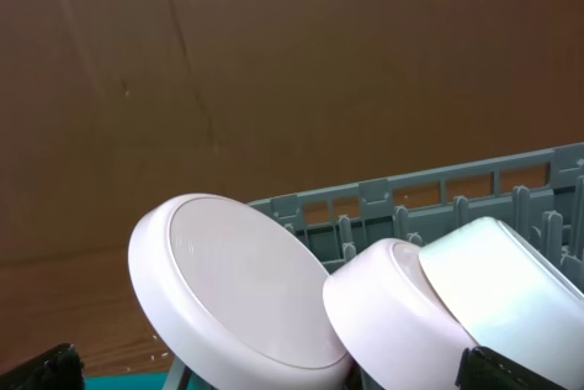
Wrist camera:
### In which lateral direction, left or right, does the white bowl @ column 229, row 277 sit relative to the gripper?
left

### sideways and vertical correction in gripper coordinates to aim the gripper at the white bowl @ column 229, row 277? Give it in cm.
2.7 cm left and 6.8 cm down

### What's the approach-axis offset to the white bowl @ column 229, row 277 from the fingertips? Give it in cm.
14.6 cm

